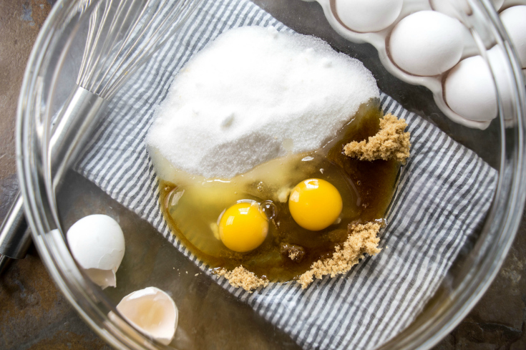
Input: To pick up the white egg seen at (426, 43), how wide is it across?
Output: 4.6 cm
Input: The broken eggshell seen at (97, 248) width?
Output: 4.7 cm
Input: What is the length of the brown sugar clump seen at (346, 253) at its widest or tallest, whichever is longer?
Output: 6.6 cm
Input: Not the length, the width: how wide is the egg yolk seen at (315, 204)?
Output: 3.5 cm
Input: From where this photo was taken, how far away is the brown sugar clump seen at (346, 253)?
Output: 27.8 cm
